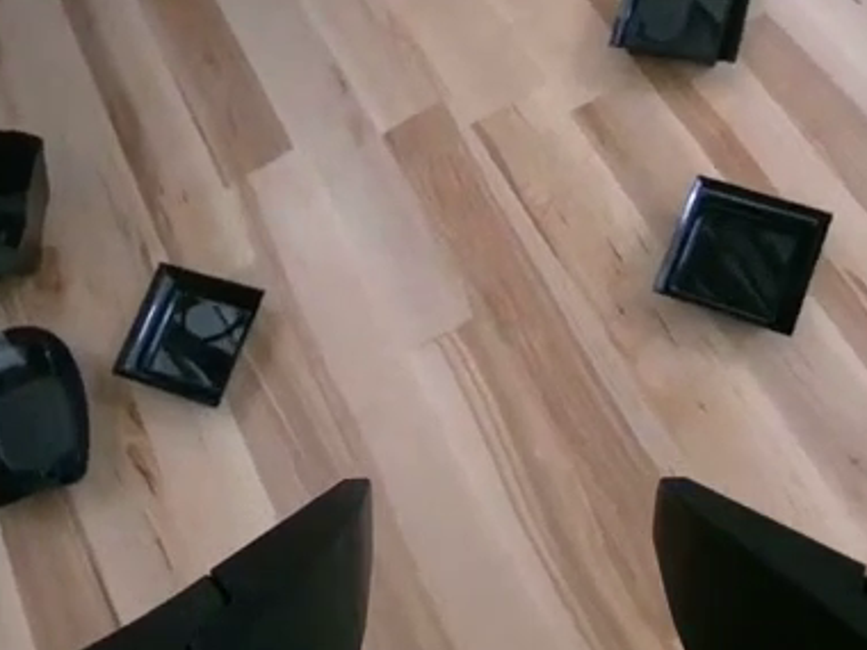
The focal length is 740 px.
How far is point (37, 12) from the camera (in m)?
0.463
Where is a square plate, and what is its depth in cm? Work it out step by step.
Location: (199, 309)
Edge pixels: (168, 392), (206, 277)
Span in pixels = sqrt((206 - 168)**2 + (392 - 277)**2) = 121 px
Physical span ~ 6.0 cm
Distance from the camera = focal length * physical span / span in pixels = 740 * 6.0 / 121 = 36.7 cm
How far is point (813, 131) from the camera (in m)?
0.358
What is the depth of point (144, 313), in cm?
37.2
